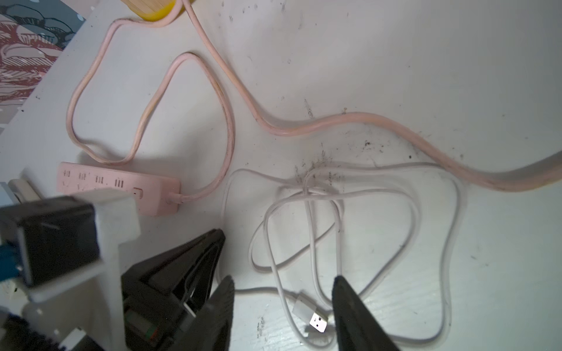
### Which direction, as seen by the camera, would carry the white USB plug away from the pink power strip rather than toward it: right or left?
right

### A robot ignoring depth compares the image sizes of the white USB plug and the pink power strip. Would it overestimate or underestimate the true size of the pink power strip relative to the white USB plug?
underestimate

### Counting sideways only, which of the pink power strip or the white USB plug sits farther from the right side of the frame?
the pink power strip

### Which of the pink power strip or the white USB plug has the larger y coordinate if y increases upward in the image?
the pink power strip

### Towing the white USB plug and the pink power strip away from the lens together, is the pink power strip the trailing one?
no

